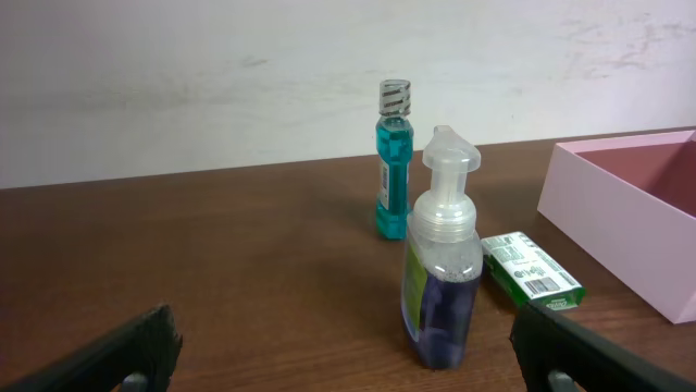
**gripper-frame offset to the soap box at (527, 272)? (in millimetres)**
Go 165 mm to the right, 132 mm down and 189 mm forward.

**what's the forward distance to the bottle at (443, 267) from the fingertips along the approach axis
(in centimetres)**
Looks like 11.5 cm.

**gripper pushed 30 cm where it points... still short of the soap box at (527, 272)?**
no

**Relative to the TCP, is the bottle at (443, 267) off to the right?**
yes

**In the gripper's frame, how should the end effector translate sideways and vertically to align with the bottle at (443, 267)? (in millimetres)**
The alignment correction needed for the bottle at (443, 267) in the tool frame is 62 mm to the right and 70 mm down.

